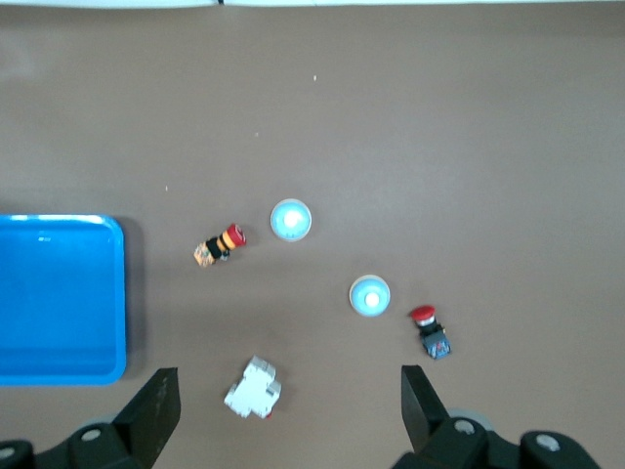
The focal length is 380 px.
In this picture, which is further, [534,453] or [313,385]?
[313,385]

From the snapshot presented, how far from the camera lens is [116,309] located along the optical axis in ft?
1.87

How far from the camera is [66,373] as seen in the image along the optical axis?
59.1 centimetres

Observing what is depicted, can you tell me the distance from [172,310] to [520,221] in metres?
0.58

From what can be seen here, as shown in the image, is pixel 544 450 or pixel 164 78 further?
pixel 164 78

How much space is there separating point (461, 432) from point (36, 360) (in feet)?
2.39

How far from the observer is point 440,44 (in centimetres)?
58.9

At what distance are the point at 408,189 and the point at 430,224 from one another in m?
0.07

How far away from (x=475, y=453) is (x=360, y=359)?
1.767ft

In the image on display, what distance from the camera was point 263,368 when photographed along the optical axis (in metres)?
0.59

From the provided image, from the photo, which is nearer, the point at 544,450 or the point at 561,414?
the point at 544,450

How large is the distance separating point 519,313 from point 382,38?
0.49 m

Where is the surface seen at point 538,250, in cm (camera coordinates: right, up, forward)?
(35.9, -2.3, 60.2)

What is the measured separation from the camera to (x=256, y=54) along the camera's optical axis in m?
0.59

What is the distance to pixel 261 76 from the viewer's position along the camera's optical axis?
0.59 metres

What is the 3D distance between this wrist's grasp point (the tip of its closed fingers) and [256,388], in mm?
454

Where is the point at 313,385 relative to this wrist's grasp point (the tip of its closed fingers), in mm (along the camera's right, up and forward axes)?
(9, -184, 450)

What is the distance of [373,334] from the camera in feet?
2.00

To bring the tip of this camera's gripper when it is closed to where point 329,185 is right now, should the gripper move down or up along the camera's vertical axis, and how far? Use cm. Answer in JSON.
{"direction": "up", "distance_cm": 14.0}

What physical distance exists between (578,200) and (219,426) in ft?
2.25

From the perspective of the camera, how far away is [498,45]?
0.59m

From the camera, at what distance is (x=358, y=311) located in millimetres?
595

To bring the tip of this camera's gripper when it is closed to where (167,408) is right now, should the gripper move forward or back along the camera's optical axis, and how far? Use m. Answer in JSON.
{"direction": "back", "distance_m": 0.025}

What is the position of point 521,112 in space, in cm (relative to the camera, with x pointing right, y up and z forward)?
(32.7, 19.5, 59.3)

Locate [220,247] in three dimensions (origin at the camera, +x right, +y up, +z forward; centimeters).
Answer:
(-14.5, -1.8, 57.8)
